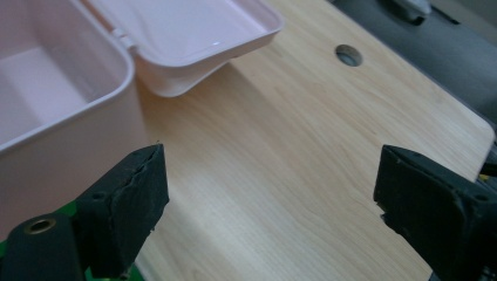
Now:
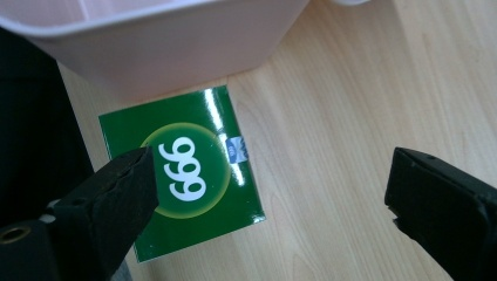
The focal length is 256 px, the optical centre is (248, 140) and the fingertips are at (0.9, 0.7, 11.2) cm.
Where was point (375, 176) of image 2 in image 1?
[286, 212]
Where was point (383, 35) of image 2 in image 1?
[244, 99]
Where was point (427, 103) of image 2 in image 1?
[302, 135]
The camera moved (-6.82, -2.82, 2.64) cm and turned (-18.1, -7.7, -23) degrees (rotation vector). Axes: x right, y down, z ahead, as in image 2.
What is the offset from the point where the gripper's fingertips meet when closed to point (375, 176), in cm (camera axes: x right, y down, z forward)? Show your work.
Same point in image 1: (286, 212)
Lens distortion: small
With the camera's turn undone = (286, 212) rotated by (18.1, 7.7, 23) degrees = (304, 148)
Disparity in x = 304 − 375 = -71 px
Pixels from centre = 304 − 248 = 56 px
Depth = (focal length × move right − pixels from centre × move ahead) / disparity = (256 × (-6.82) − 56 × 2.64) / (-71) = (-1745.92 − 147.84) / (-71) = -1893.76 / (-71) = 26.7 cm
Right of the camera ≈ 13.4 cm
Down from the camera ≈ 3.8 cm
From the fingertips = (right, down, depth) − fingertips = (13.4, 3.8, 26.7) − (0.9, 0.7, 11.2) = (12.5, 3.1, 15.5) cm
Between the fingers? no
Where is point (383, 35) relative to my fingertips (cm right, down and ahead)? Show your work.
Same point in image 1: (244, 99)
Lens distortion: small
With the camera's turn undone = (244, 99) rotated by (18.1, 7.7, 23) degrees = (315, 19)
Disparity in x = 315 − 383 = -68 px
Pixels from centre = 315 − 248 = 67 px
Depth = (focal length × move right − pixels from centre × move ahead) / disparity = (256 × (-6.82) − 67 × 2.64) / (-68) = (-1745.92 − 176.88) / (-68) = -1922.8 / (-68) = 28.3 cm
Right of the camera ≈ 15.1 cm
Down from the camera ≈ -11.7 cm
From the fingertips = (right, down, depth) − fingertips = (15.1, -11.7, 28.3) − (0.9, 0.7, 11.2) = (14.2, -12.4, 17.1) cm
Between the fingers? no
